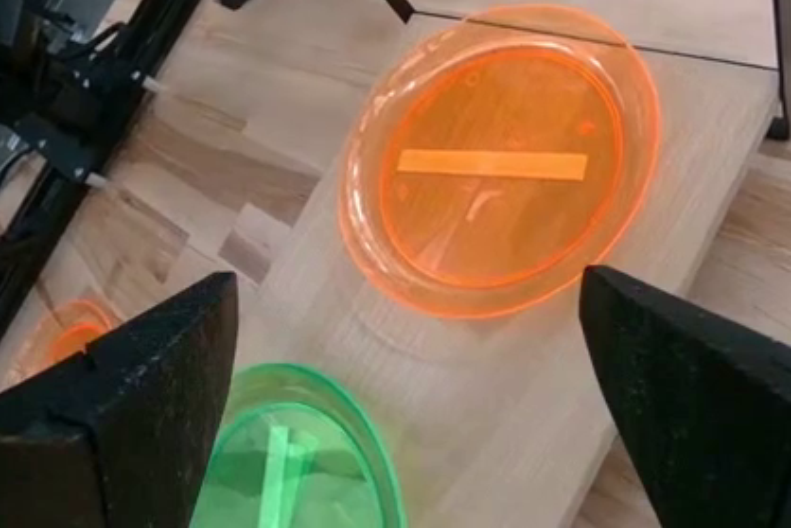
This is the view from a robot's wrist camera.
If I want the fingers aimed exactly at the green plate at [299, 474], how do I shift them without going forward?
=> 1.4 inches to the left, then 6.7 inches down.
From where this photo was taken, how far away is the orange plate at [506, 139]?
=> About 11.6 inches.
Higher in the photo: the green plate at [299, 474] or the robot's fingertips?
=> The robot's fingertips.
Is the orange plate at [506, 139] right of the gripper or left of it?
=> Right.
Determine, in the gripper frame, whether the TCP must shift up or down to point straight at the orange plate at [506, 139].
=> Down.
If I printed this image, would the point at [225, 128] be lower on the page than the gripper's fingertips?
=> No.
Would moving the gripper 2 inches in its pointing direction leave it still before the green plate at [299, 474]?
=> Yes.
